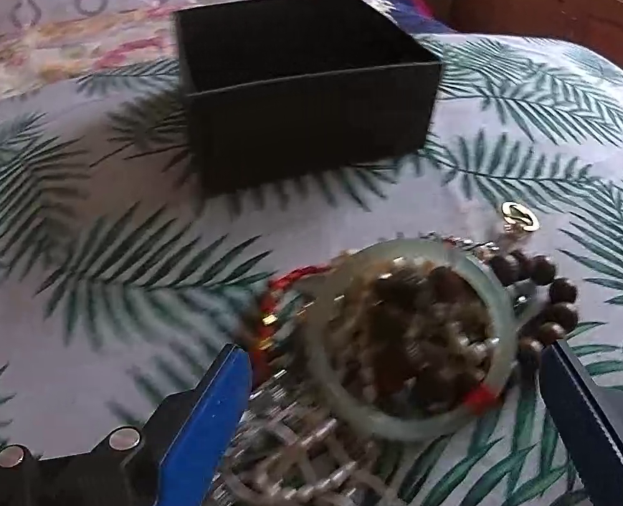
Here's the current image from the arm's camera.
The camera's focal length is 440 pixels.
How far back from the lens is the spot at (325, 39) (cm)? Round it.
I'd estimate 29 cm.
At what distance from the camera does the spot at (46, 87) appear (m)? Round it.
About 0.30 m from the camera.
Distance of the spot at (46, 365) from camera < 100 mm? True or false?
False
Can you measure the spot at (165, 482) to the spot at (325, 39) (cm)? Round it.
It comes to 29 cm.
